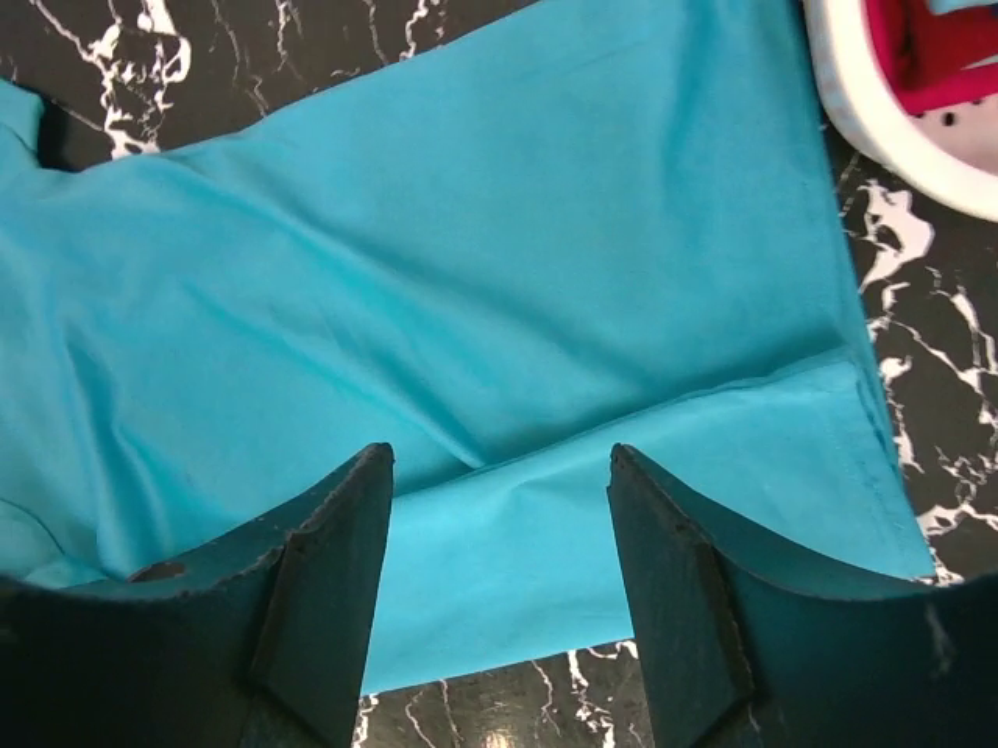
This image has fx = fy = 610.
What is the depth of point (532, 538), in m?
0.308
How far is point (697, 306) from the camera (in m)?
0.281
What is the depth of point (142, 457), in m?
0.336
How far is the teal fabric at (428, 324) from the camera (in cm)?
30.7
